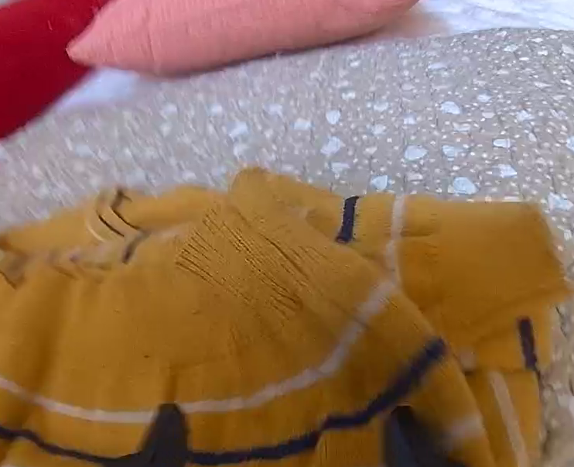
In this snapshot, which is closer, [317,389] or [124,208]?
[317,389]

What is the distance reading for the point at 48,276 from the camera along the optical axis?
0.22 m

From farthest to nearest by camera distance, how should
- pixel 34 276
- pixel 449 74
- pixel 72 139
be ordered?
1. pixel 72 139
2. pixel 449 74
3. pixel 34 276

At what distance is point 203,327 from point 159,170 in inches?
8.03

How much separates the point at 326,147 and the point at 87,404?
0.22m

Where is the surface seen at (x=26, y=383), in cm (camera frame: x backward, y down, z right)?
(-18.2, 6.4, -11.7)

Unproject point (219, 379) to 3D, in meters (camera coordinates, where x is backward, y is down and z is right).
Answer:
(-0.162, 0.052, -0.024)

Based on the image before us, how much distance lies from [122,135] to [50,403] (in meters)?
0.30

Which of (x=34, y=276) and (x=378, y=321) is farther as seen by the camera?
(x=34, y=276)

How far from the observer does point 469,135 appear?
0.28m

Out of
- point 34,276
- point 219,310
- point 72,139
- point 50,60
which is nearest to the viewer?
point 219,310

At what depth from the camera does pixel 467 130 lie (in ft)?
0.94

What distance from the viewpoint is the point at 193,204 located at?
0.881ft

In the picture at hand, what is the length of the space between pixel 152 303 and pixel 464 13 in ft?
1.66

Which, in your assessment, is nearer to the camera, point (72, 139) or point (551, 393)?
point (551, 393)

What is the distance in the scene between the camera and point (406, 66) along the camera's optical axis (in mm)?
392

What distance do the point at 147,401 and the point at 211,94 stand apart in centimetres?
34.4

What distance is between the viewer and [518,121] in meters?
0.28

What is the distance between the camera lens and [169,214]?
0.27 m

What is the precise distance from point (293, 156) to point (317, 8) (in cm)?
21.5

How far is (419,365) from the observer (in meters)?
0.12

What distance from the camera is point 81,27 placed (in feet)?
2.38

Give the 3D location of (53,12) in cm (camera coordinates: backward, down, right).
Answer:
(-69.3, -39.8, -40.0)
